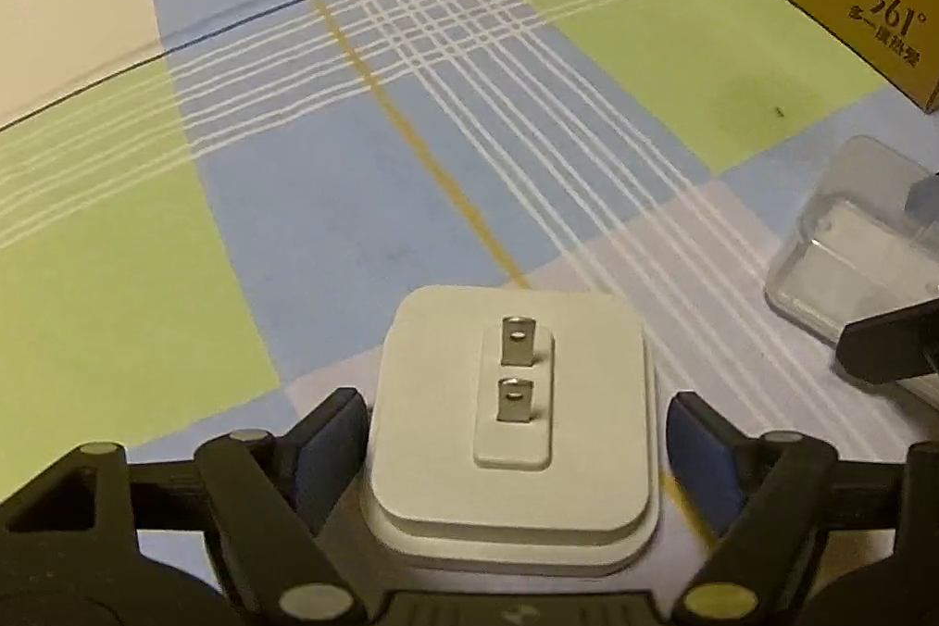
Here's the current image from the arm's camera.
Width-wise, the white plug @ (514, 414) comes in at 6 centimeters.
Looking through the camera, the white plug @ (514, 414) is about 13 centimeters away.
